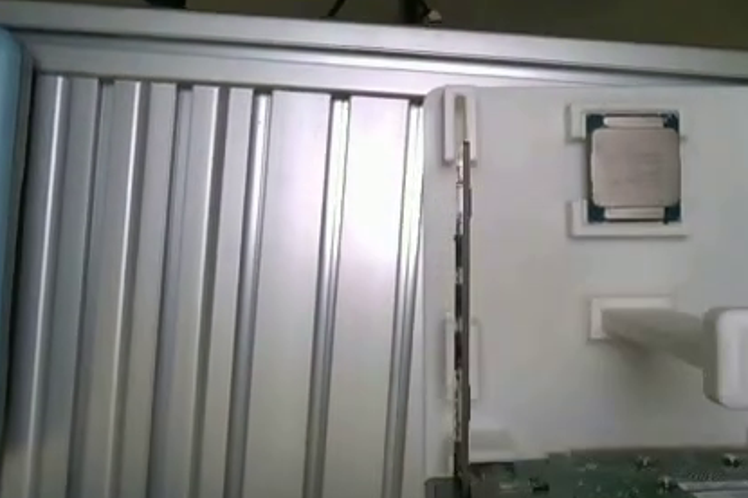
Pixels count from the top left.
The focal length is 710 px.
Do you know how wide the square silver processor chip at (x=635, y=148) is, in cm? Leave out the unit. 4.3
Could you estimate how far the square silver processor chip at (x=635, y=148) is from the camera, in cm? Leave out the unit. 33.7
